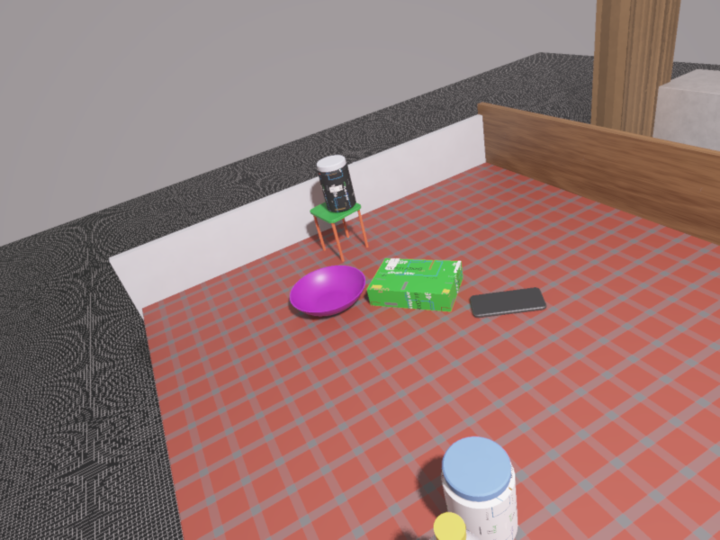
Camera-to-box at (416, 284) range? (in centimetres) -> 103.2cm
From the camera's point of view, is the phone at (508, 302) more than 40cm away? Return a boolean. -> True
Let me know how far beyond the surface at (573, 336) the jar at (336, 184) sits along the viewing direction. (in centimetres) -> 29.2cm
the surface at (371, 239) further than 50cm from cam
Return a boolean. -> True
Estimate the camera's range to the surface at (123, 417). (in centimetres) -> 222.7cm
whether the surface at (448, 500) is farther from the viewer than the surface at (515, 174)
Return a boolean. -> False
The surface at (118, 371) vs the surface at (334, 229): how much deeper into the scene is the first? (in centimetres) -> 130.6cm
